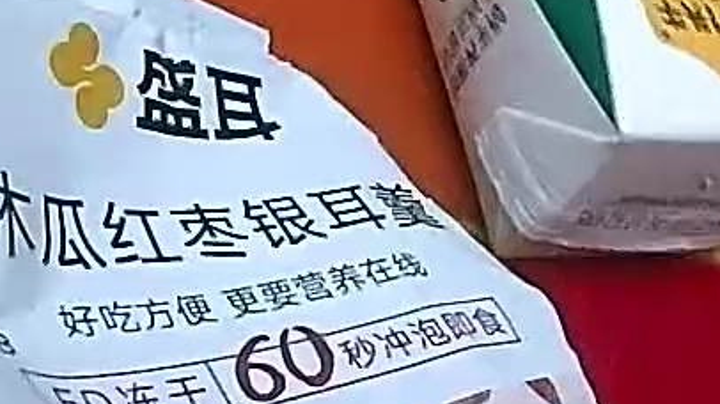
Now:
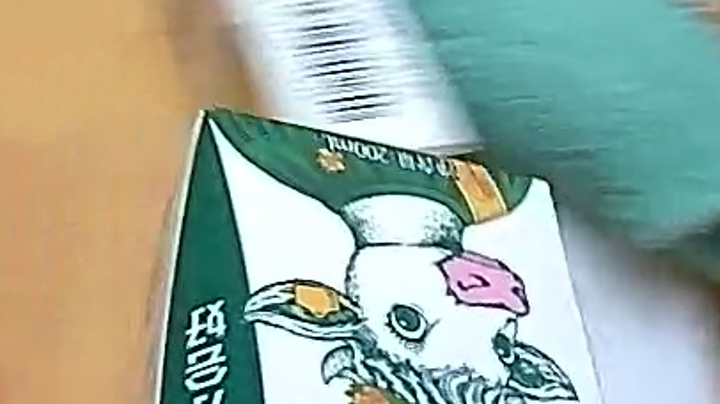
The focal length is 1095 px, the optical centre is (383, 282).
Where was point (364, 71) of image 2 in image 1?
out of view
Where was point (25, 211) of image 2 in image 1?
out of view
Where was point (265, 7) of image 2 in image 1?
out of view
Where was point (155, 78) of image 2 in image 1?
out of view
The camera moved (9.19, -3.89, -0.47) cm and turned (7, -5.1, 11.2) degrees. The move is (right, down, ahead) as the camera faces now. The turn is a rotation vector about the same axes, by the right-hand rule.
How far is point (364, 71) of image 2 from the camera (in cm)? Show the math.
Match in image 1: out of view, so can't triangulate
Estimated depth ≈ 17.8 cm
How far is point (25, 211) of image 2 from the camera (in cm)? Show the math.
Match in image 1: out of view, so can't triangulate
Estimated depth ≈ 21.0 cm
